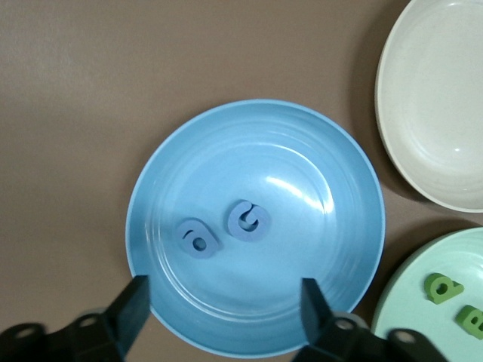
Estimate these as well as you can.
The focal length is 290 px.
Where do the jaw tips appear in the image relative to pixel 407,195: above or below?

Below.

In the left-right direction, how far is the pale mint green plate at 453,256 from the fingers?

205 mm to the right.

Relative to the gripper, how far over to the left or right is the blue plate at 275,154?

36 mm to the right.

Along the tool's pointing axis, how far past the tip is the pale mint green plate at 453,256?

104 mm.

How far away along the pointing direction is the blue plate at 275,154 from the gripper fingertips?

77 mm.

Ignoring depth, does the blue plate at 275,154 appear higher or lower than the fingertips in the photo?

Higher.

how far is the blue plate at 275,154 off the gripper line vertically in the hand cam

79 mm up.

